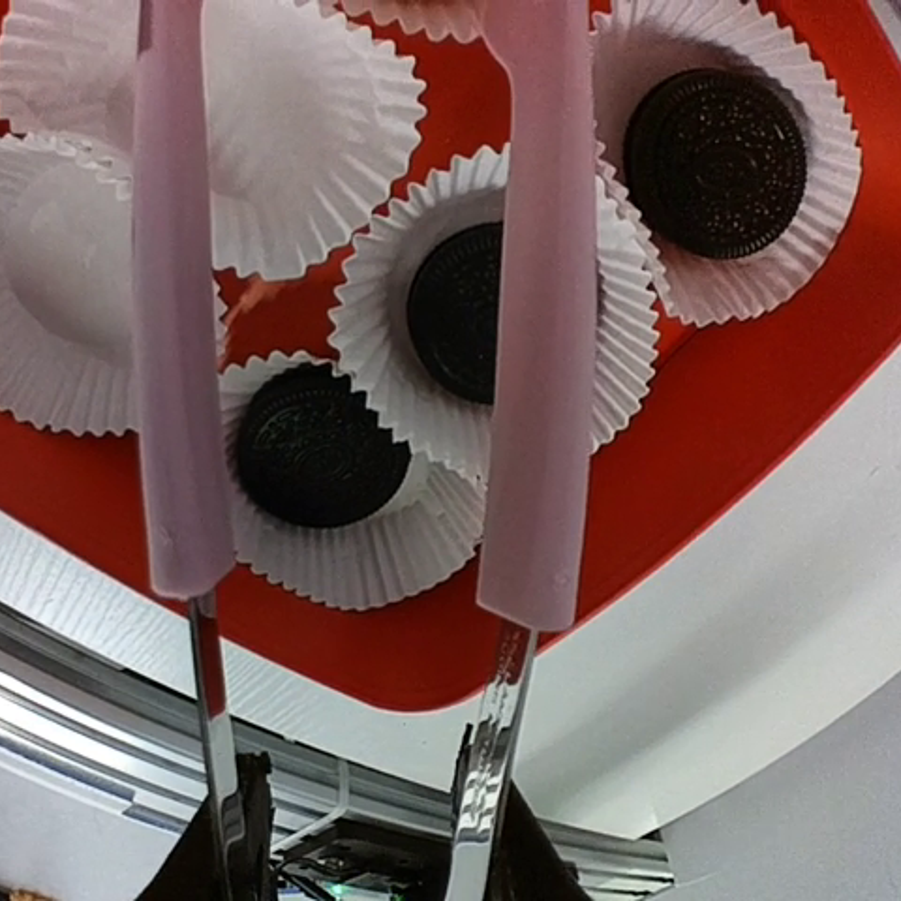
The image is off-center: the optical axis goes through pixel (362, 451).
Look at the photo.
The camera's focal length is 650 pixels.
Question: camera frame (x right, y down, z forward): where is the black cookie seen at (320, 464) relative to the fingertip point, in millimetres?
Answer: (-10, -49, 74)

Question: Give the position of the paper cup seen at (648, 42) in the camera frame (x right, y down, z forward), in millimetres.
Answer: (60, -85, 106)

